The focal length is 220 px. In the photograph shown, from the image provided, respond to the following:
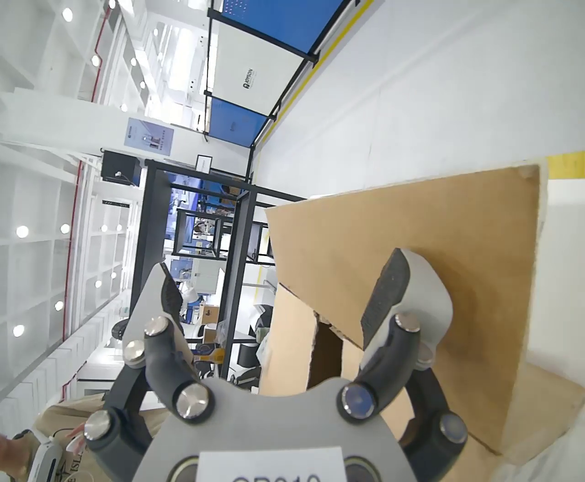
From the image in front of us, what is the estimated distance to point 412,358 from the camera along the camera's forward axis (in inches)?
2.45

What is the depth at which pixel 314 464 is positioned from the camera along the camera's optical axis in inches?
1.85

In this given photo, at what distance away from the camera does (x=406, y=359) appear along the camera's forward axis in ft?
0.200

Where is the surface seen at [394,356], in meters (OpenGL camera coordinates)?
(0.030, -0.033, -0.061)

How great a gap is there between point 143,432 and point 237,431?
3.8cm

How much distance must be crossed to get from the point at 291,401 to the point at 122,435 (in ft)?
0.165

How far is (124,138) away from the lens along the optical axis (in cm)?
315.7

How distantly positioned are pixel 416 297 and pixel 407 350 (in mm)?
18

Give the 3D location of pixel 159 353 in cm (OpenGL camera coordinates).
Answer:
(-4.1, -3.6, -6.9)

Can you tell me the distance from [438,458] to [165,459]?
0.240 feet

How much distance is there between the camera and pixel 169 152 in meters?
3.262

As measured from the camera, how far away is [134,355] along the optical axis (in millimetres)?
74

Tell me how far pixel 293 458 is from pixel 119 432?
51mm

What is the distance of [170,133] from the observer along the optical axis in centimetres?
318.2

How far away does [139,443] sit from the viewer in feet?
0.200

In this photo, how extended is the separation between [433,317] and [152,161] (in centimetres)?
78.7

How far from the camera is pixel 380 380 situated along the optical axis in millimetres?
58

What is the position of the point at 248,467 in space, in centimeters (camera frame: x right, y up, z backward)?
(-0.9, -5.1, -4.8)
